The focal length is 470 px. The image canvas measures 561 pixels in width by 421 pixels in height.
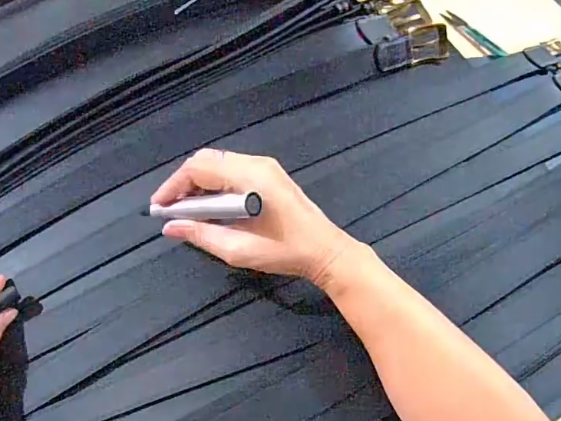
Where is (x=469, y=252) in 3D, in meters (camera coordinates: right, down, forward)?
(0.159, 0.030, 0.376)

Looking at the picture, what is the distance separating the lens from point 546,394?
34.0cm

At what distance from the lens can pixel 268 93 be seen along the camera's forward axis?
456mm

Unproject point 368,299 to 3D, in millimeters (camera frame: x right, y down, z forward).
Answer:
(57, 57, 299)

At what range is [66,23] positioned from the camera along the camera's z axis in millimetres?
499

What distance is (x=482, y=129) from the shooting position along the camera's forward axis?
46.2 centimetres

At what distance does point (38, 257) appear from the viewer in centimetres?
38.4

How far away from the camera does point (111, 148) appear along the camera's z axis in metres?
0.416

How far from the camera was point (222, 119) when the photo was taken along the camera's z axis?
443 millimetres

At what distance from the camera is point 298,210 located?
0.304 meters

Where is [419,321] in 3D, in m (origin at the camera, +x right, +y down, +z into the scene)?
(0.090, 0.069, 0.291)

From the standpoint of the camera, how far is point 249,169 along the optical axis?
30.9 cm
